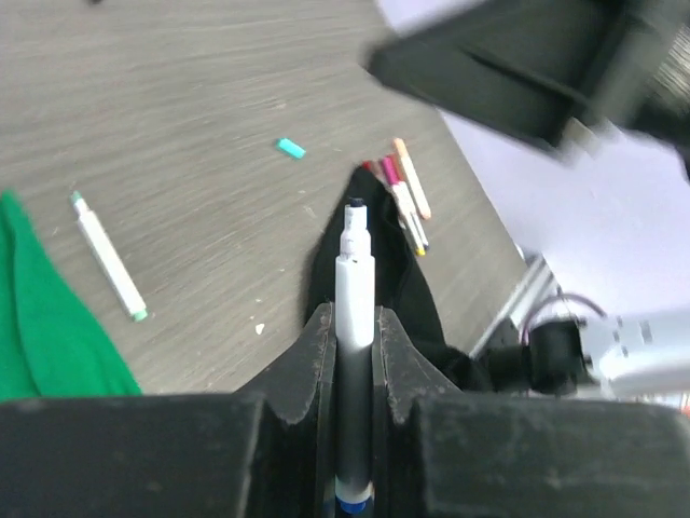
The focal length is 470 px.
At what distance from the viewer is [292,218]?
0.506 m

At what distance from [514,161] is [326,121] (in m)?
0.372

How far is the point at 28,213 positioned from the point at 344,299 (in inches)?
13.35

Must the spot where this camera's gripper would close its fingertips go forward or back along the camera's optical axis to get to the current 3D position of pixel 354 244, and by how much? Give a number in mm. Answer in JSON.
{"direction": "back", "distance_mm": 45}

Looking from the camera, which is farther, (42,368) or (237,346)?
(237,346)

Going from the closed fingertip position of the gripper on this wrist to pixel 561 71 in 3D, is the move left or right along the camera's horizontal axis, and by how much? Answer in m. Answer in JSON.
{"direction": "right", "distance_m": 0.081}

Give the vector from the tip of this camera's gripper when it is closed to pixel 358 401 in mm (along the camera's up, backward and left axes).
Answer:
(-14, 44, -1)

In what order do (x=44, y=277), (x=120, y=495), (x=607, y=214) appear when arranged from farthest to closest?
1. (x=607, y=214)
2. (x=44, y=277)
3. (x=120, y=495)

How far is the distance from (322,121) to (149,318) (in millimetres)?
331

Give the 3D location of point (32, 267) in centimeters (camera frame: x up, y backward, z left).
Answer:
(-0.6, -33.1, 21.9)

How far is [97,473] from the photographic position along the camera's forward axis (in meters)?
0.031

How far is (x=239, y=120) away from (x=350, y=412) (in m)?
0.454

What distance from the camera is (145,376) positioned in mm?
362

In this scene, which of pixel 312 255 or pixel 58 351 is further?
pixel 312 255

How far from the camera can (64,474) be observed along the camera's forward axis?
0.031 m

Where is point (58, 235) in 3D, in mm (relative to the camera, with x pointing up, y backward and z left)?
(18, -356, 216)

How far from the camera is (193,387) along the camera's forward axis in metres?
0.383

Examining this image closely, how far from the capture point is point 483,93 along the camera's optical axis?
0.179 meters

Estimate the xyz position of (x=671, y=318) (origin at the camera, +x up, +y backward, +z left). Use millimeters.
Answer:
(-61, -463, -334)

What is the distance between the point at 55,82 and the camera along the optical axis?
391mm

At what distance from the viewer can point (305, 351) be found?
0.329 feet

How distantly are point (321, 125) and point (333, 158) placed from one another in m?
0.045

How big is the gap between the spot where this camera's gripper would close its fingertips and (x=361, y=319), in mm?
43

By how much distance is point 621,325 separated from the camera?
493 millimetres

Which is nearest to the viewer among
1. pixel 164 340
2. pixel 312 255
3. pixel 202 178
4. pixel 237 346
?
pixel 164 340

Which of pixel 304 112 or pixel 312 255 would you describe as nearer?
pixel 312 255

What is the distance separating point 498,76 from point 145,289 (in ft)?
1.044
